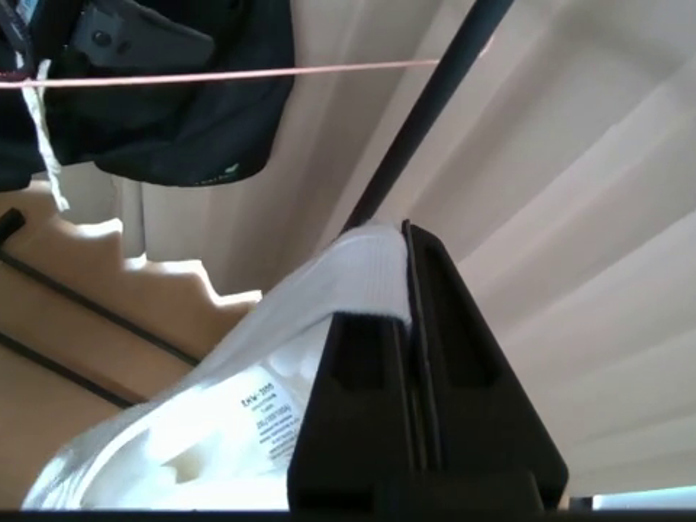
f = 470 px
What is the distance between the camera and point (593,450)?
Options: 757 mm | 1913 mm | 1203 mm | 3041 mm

1203 mm

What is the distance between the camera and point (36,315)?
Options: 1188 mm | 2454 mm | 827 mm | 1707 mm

1188 mm

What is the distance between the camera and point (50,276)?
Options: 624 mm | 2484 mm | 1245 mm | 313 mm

1245 mm

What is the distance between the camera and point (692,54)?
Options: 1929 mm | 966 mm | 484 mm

484 mm

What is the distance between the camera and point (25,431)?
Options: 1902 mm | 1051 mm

1051 mm

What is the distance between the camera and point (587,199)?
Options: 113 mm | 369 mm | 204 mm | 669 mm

669 mm

